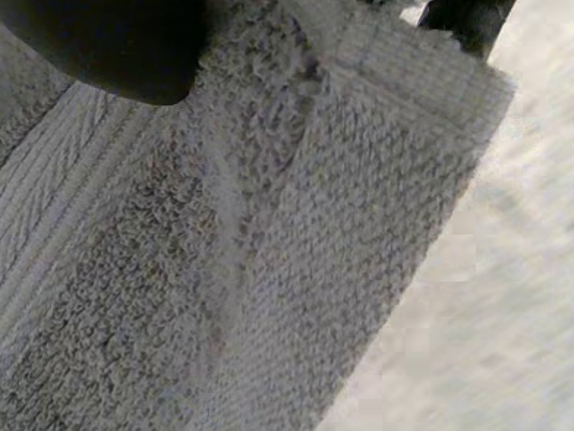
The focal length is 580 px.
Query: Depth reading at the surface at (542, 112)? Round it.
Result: 60 centimeters
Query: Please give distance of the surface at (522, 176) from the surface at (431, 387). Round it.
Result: 22 centimeters
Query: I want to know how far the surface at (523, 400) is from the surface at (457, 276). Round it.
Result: 12 centimeters
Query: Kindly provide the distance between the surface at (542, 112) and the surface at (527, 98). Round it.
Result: 2 centimeters
